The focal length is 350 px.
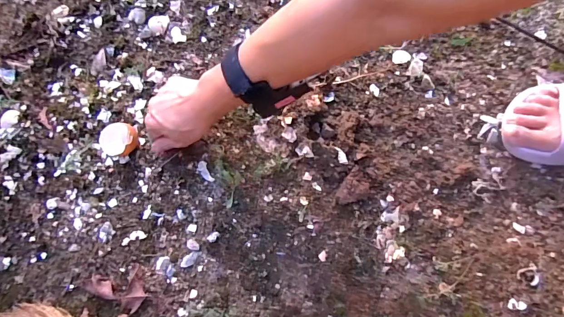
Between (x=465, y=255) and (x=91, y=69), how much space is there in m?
0.606

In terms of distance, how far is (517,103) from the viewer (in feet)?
1.605

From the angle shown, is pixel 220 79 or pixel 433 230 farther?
pixel 433 230

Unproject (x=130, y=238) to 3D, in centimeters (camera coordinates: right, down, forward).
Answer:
(-20.6, 10.9, 48.3)

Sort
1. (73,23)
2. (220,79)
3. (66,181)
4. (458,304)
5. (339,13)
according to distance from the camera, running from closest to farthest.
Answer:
(339,13) < (220,79) < (458,304) < (66,181) < (73,23)

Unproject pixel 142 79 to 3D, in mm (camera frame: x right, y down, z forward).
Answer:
(-209, -118, 530)

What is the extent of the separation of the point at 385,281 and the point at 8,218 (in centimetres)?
52.8

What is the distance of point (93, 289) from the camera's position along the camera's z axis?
461 mm

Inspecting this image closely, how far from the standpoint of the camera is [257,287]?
18.33 inches

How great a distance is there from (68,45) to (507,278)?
718mm

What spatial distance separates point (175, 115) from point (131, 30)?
228 mm

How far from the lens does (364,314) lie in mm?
454

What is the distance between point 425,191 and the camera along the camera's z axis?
0.493 m

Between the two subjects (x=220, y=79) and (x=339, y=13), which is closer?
(x=339, y=13)

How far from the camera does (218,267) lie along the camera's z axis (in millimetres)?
476

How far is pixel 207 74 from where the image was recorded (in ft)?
1.301

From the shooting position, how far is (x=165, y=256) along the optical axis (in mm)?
480

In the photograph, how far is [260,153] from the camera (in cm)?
50.8

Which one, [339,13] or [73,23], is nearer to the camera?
[339,13]

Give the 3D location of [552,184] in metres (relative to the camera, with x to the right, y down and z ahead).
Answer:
(0.369, 0.035, 0.484)

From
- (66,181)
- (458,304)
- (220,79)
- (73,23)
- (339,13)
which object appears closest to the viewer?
(339,13)

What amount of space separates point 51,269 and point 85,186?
0.119 meters

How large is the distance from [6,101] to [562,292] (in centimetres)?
81.6
